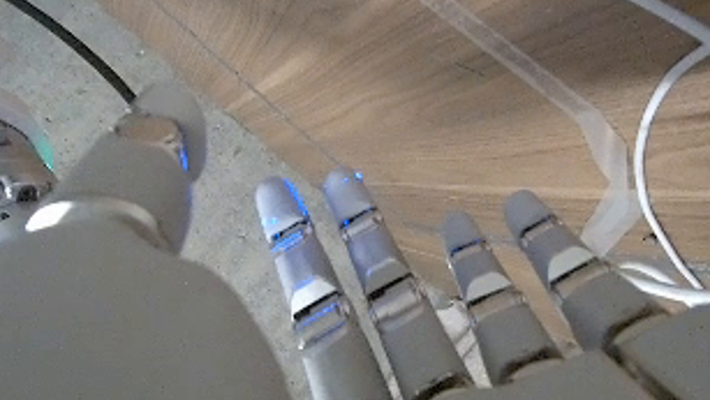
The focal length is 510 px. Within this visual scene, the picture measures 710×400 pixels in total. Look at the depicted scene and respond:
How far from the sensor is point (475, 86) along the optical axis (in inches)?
12.94

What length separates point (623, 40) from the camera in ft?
0.74

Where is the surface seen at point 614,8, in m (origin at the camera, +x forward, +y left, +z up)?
(0.215, -0.107, 0.071)

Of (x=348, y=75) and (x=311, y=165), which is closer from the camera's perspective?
(x=348, y=75)

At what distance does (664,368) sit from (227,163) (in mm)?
832

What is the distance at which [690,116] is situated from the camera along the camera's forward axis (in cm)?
23.4

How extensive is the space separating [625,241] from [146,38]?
72.4 centimetres

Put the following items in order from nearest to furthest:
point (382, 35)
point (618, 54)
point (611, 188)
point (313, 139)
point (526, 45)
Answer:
point (618, 54), point (526, 45), point (611, 188), point (382, 35), point (313, 139)

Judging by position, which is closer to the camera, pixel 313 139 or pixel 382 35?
pixel 382 35

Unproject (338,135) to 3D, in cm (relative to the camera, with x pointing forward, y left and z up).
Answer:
(58.3, 1.7, 6.4)

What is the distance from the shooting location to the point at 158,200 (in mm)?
85

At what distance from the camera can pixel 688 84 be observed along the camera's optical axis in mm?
220

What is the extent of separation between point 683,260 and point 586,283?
0.28m

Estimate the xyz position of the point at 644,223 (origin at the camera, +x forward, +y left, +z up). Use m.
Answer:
(0.327, -0.189, -0.014)

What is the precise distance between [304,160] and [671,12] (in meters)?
0.63

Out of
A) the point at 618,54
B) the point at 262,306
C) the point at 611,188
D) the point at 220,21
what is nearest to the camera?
the point at 618,54

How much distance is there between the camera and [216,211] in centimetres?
85.0

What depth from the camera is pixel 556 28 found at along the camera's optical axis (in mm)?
246

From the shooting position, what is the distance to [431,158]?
1.548ft

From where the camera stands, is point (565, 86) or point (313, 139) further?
point (313, 139)

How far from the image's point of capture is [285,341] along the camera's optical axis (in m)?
0.90

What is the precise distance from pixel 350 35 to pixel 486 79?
0.368ft

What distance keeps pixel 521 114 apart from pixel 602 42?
0.09m
